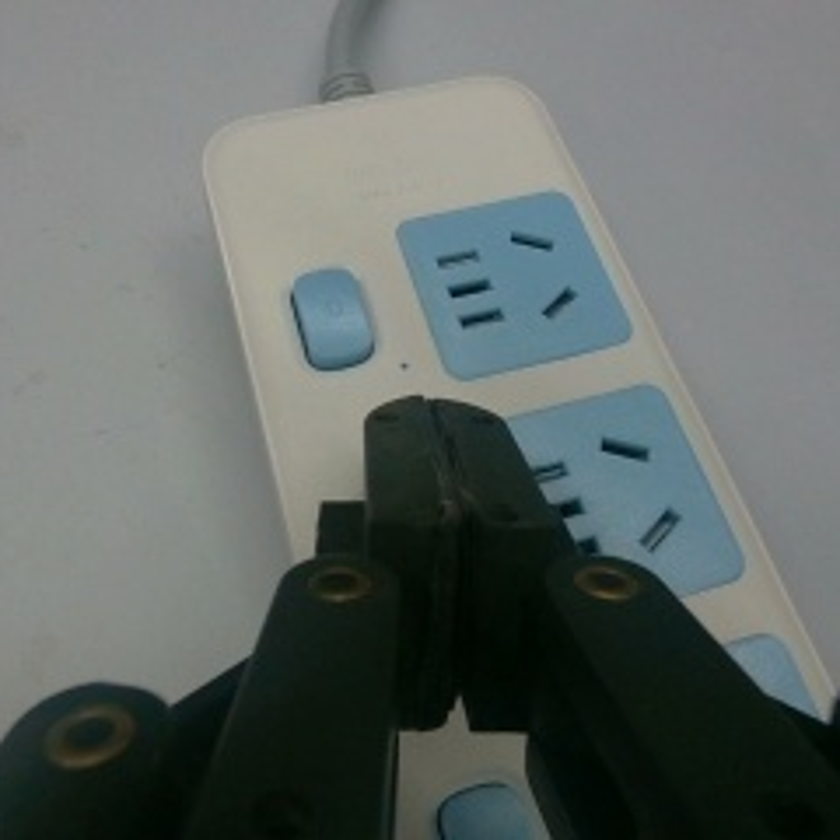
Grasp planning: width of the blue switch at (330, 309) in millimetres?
12 mm.
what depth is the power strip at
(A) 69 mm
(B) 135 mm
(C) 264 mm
B
